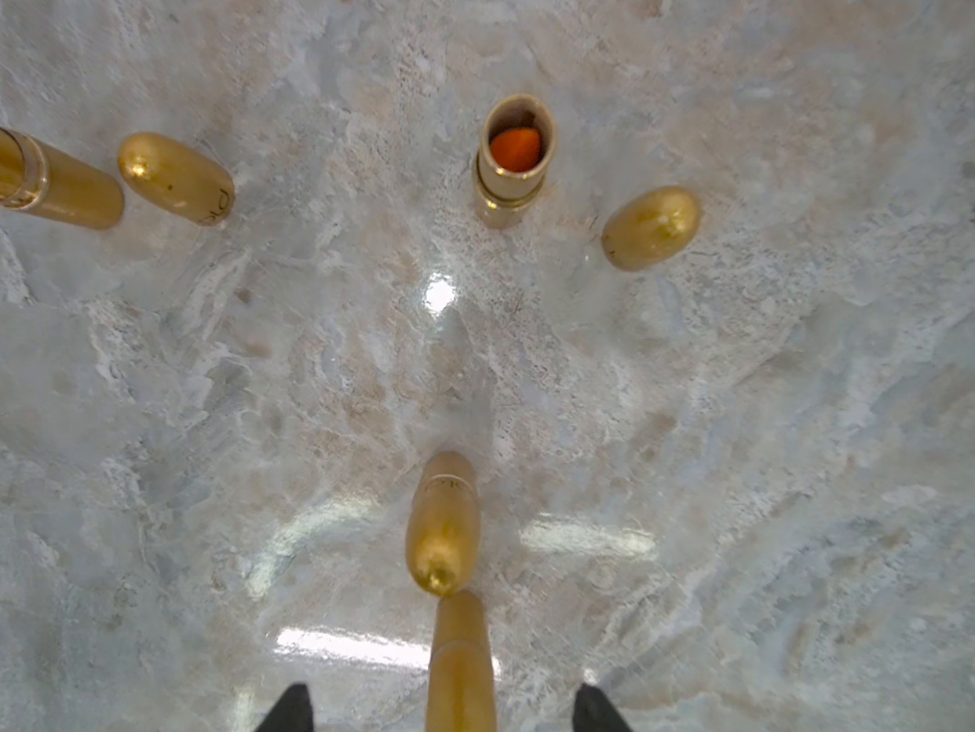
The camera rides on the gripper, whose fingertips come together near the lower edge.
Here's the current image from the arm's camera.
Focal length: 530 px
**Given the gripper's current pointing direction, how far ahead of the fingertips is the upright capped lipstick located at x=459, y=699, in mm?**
28 millimetres.

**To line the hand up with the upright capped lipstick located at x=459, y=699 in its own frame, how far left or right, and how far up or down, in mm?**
Right by 1 millimetre and down by 35 millimetres.

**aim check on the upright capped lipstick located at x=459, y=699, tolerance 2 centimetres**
No.

